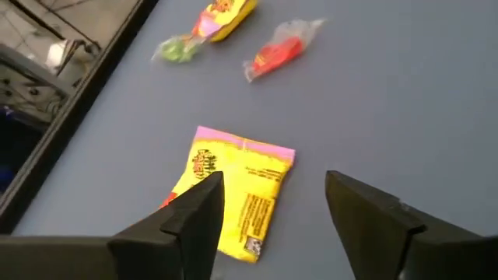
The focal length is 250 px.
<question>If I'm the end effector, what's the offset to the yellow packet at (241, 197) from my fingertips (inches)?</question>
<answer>left by 0.6 / down by 1.4 / forward by 1.8</answer>
